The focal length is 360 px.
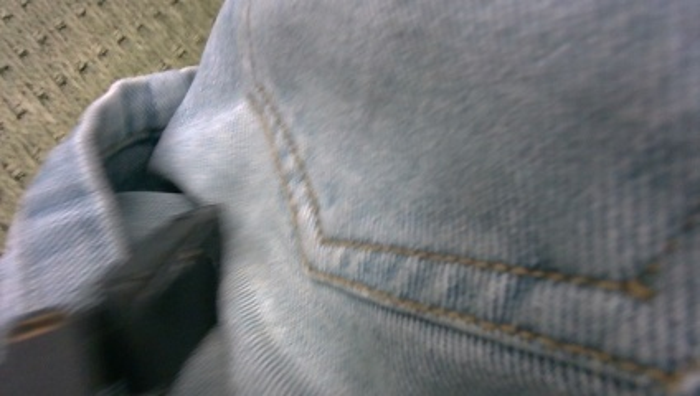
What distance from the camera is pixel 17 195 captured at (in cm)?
14.7

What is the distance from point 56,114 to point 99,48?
0.121ft

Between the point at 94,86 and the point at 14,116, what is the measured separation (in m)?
0.036

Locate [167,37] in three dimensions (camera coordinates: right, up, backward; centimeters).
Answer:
(-8.6, 7.6, -16.8)

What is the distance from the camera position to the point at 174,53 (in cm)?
16.5

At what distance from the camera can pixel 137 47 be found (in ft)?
0.548

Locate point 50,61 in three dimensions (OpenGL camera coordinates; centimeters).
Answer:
(-14.0, 6.4, -16.6)

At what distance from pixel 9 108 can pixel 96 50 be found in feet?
0.148

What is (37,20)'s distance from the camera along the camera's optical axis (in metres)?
0.173

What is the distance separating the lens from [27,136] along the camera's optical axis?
0.510ft

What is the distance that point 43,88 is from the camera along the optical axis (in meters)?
0.162

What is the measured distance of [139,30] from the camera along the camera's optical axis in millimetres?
170

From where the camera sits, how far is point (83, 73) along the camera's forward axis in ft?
0.537

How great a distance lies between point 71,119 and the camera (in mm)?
157

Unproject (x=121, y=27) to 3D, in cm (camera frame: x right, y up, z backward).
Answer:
(-11.0, 8.2, -17.1)
